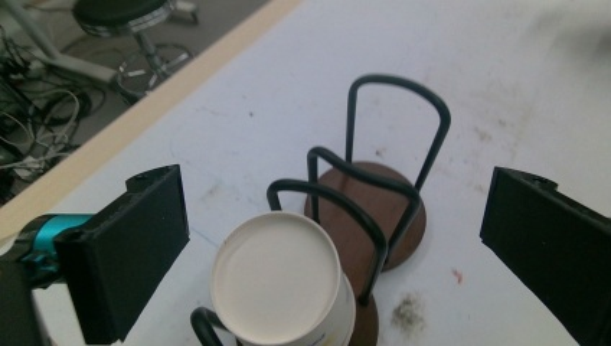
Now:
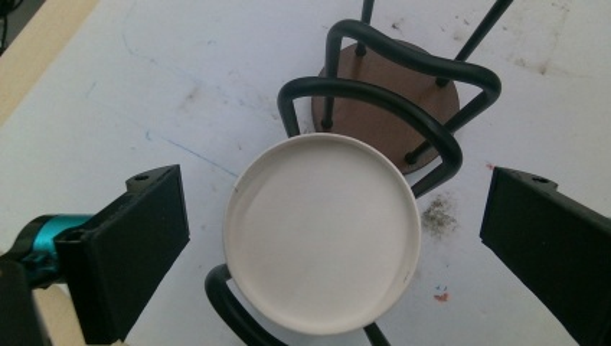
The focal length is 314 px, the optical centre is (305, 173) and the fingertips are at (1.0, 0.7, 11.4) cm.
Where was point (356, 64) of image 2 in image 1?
[343, 180]
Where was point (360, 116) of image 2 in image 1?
[343, 221]
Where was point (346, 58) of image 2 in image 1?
[334, 175]
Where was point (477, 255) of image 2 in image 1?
out of view
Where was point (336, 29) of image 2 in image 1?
[311, 151]
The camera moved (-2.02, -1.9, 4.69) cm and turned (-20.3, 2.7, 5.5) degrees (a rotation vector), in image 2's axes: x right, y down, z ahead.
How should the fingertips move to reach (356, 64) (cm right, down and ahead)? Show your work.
Same point in image 1: (343, 180)
Lens distortion: small
Corrected for the turn = (343, 180) rotated by (20.3, -2.7, -5.5) degrees = (325, 62)
Shift in x = 325 − 356 = -31 px
Pixels from centre = 325 − 305 = 20 px
Depth = (focal length × move right − pixels from centre × move ahead) / shift = (314 × (-2.02) − 20 × 4.69) / (-31) = (-634.28 − 93.8) / (-31) = -728.08 / (-31) = 23.5 cm
Right of the camera = (x − centre x) × depth / focal length = (356 − 305) × 23.5 / 314 = 3.8 cm
Down from the camera = (y − centre y) × depth / focal length = (64 − 173) × 23.5 / 314 = -8.2 cm
From the fingertips = (right, down, depth) − fingertips = (3.8, -8.2, 23.5) − (1.0, 0.7, 11.4) = (2.8, -8.9, 12.1) cm
Between the fingers? no
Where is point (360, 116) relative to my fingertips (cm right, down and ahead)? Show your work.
Same point in image 1: (343, 221)
Lens distortion: small
Corrected for the turn = (343, 221) rotated by (20.3, -2.7, -5.5) degrees = (327, 105)
Shift in x = 327 − 360 = -33 px
Pixels from centre = 327 − 305 = 22 px
Depth = (focal length × move right − pixels from centre × move ahead) / shift = (314 × (-2.02) − 22 × 4.69) / (-33) = (-634.28 − 103.18) / (-33) = -737.46 / (-33) = 22.3 cm
Right of the camera = (x − centre x) × depth / focal length = (360 − 305) × 22.3 / 314 = 3.9 cm
Down from the camera = (y − centre y) × depth / focal length = (116 − 173) × 22.3 / 314 = -4.0 cm
From the fingertips = (right, down, depth) − fingertips = (3.9, -4.0, 22.3) − (1.0, 0.7, 11.4) = (2.9, -4.7, 10.9) cm
Between the fingers? no
